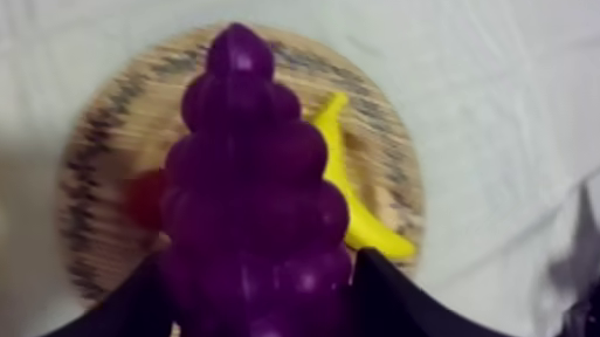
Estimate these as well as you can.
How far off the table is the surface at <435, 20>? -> 0.0 centimeters
